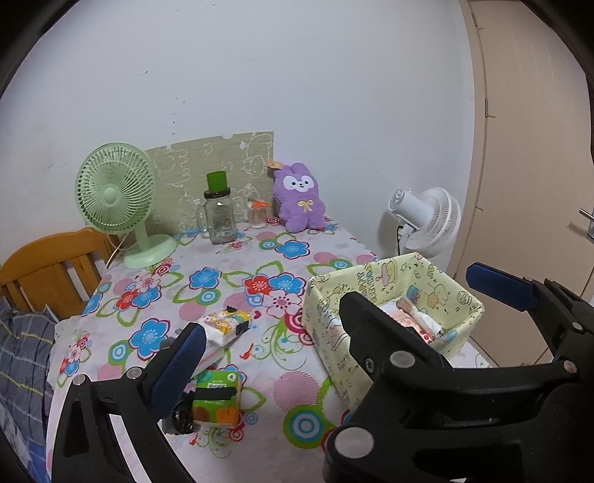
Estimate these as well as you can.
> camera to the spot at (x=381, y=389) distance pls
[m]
0.050 metres.
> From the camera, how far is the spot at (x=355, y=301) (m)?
0.090 metres.
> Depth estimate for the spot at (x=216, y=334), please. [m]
0.276 metres.
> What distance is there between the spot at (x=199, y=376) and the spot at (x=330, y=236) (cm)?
47.0 centimetres.
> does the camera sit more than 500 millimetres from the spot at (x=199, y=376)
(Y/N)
N.
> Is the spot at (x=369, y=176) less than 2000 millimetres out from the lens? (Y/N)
Y.
